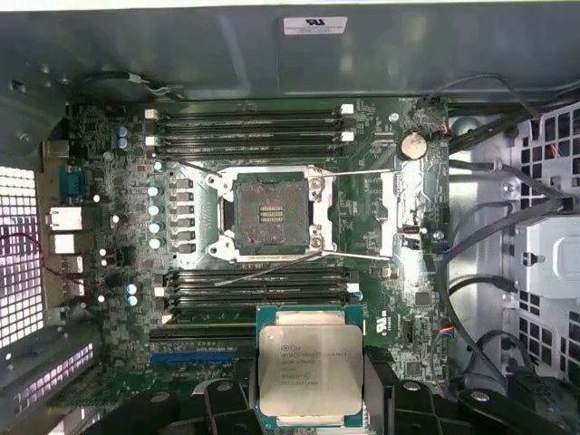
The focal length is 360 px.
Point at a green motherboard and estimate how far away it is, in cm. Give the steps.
Location: (403, 309)
Endpoints: (84, 255), (445, 246)
Size in the image = sqrt((445 - 84)^2 + (255 - 246)^2) = 361 px
True size: about 28.9 cm
Distance = focal length * true size / size in the image = 360 * 28.9 / 361 = 28.8 cm
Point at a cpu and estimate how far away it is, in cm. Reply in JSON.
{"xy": [310, 367], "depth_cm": 14.5}
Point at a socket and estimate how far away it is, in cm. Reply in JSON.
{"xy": [273, 215], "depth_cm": 28.8}
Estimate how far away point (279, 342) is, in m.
0.145
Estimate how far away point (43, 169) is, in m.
0.259
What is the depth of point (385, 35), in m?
0.186
